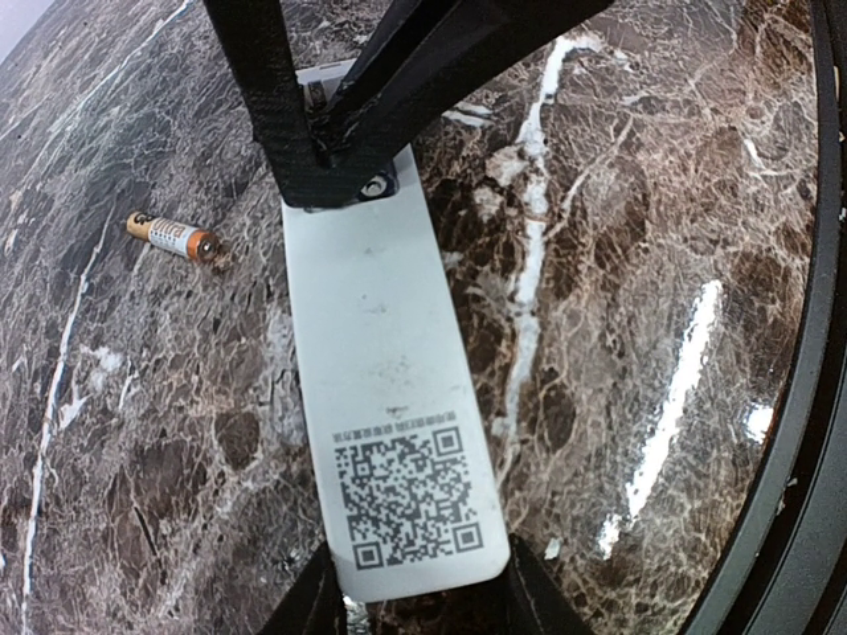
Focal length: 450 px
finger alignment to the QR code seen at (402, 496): Left by 0 cm, then up by 2 cm
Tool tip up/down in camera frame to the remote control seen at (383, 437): Up
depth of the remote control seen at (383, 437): 9 cm
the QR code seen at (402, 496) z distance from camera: 8 cm
